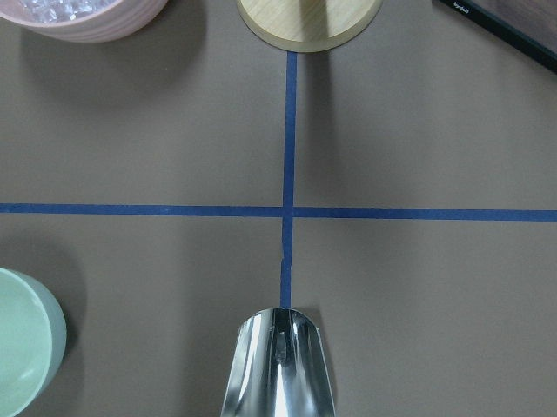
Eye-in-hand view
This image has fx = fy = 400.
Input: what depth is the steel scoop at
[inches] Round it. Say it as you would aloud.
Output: fourteen inches
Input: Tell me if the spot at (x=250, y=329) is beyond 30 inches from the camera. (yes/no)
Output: no
